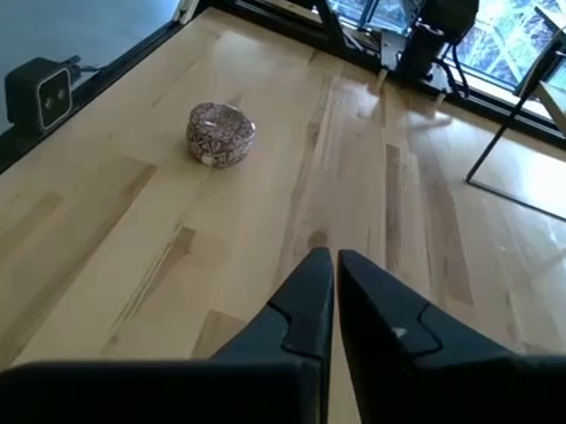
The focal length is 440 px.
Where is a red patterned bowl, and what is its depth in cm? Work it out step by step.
Location: (220, 129)
Edge pixels: (188, 128), (252, 142)
Size in pixels = √((252 − 188)² + (142 − 128)²) = 66 px
Actual size ≈ 6.1 cm
Depth = focal length × actual size ÷ size in pixels = 440 × 6.1 ÷ 66 = 40.7 cm
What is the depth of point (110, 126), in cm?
41.7
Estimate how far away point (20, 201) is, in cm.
32.2
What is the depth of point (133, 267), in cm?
31.4
